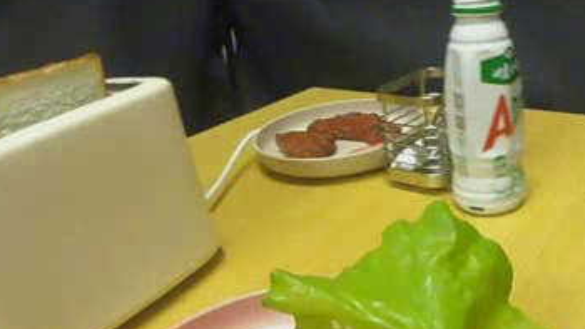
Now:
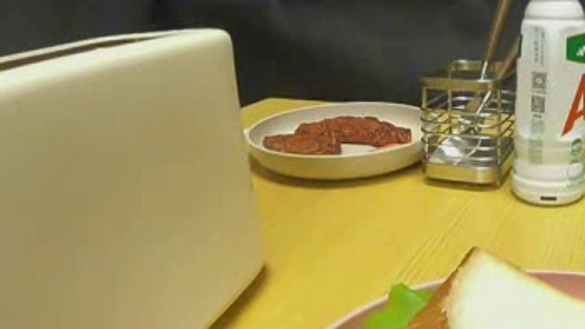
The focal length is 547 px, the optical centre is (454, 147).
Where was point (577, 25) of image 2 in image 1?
[494, 47]
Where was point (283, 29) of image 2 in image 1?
[325, 24]
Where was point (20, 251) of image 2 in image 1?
[3, 255]
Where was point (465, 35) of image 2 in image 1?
hidden
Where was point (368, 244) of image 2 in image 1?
[304, 243]
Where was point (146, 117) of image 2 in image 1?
[84, 165]
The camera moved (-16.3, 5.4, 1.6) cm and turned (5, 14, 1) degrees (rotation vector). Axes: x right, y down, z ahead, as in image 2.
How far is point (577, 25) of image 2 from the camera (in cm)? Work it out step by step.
In image 1: (494, 47)
Lens distortion: too large to triangulate
Depth by eye ≈ 39.5 cm
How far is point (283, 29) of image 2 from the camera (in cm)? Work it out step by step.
In image 1: (325, 24)
Lens distortion: too large to triangulate
Depth by eye ≈ 83.0 cm
